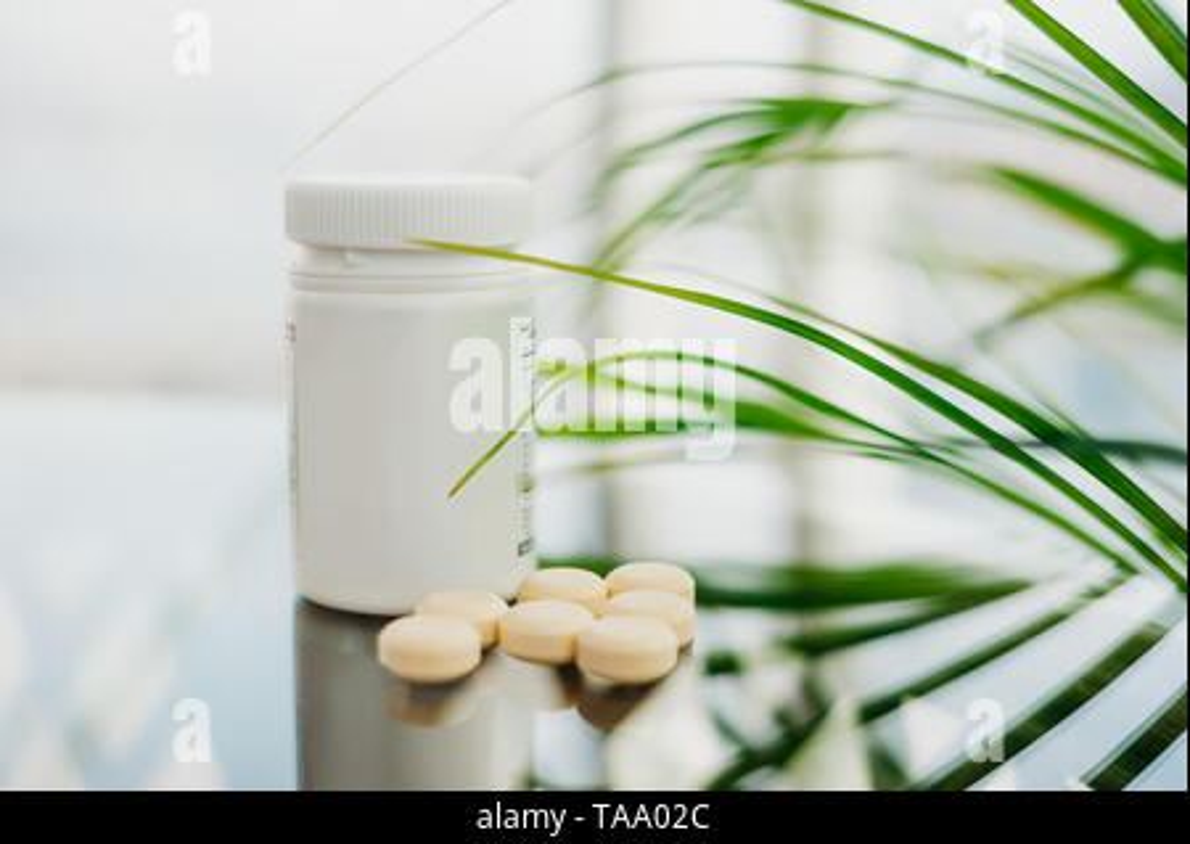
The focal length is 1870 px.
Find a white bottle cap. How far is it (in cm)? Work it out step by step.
Position in the image: (408, 210)
Endpoints: (286, 212), (530, 207)
Size in the image = √((530 - 286)² + (212 - 207)²) = 244 px
True size ≈ 3.8 cm
Distance from the camera = focal length · true size / size in the image = 1870 · 3.8 / 244 = 29.1 cm
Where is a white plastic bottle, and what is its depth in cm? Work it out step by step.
Position in the image: (403, 387)
Endpoints: (403, 609), (408, 181)
Size in the image = √((408 - 403)² + (609 - 181)²) = 428 px
True size ≈ 6.8 cm
Distance from the camera = focal length · true size / size in the image = 1870 · 6.8 / 428 = 29.7 cm
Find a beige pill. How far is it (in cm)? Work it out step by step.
Position in the image: (429, 649)
Endpoints: (376, 646), (479, 649)
Size in the image = √((479 - 376)² + (649 - 646)²) = 103 px
True size ≈ 1.6 cm
Distance from the camera = focal length · true size / size in the image = 1870 · 1.6 / 103 = 29.0 cm
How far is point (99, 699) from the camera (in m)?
0.283
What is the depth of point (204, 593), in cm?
32.9
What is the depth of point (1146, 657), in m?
0.298
